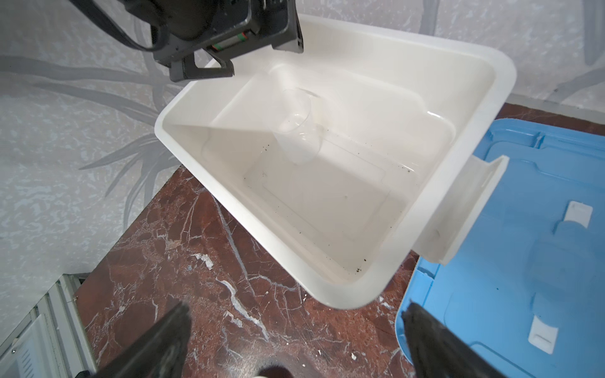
**Question:** xyz of the blue lid relative to the camera, in meters, axes x right, y down, z forward.
**Answer:** (0.264, 0.083, 0.242)

